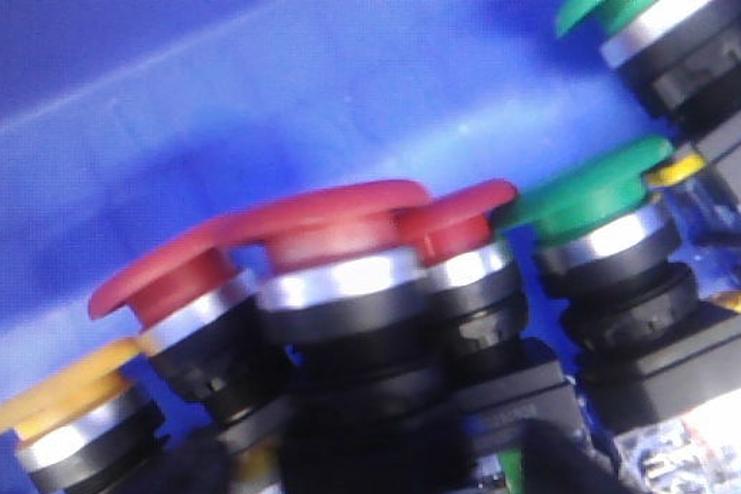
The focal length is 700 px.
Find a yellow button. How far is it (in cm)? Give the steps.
Position in the image: (92, 381)
Endpoints: (45, 378), (69, 422)
Size in the image = √((69 - 45)² + (422 - 378)²) = 50 px
Physical size ≈ 1.0 cm
Distance from the camera = focal length × physical size / size in the image = 700 × 1.0 / 50 = 14.0 cm
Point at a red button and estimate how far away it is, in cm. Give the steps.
Position in the image: (444, 229)
Endpoints: (451, 193), (472, 249)
Size in the image = √((472 - 451)² + (249 - 193)²) = 60 px
Physical size ≈ 1.2 cm
Distance from the camera = focal length × physical size / size in the image = 700 × 1.2 / 60 = 14.0 cm
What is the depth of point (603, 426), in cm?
14.8
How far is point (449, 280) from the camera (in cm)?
14.0
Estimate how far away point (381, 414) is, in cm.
12.0
